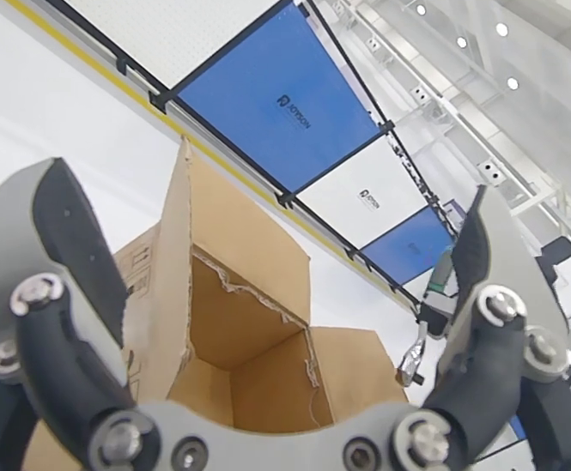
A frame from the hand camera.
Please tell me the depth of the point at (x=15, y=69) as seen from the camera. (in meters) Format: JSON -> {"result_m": 1.510}
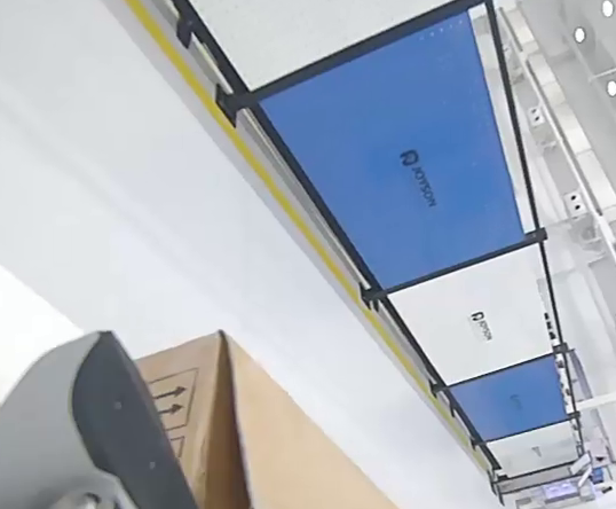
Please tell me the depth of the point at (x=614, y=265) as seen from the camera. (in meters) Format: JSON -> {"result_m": 6.303}
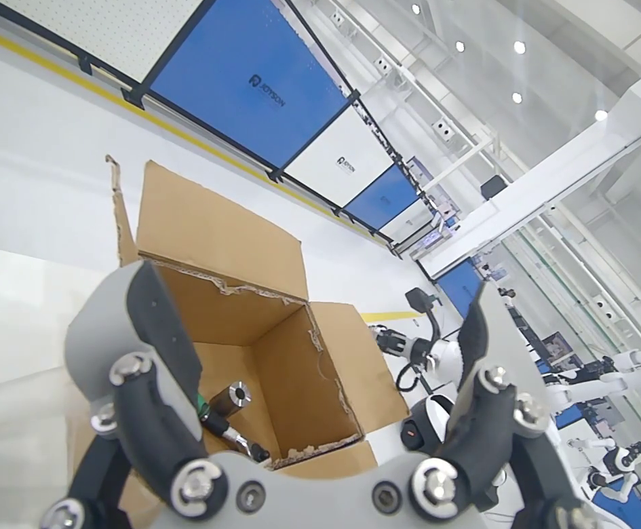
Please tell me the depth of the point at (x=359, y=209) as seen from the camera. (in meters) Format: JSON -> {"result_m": 4.501}
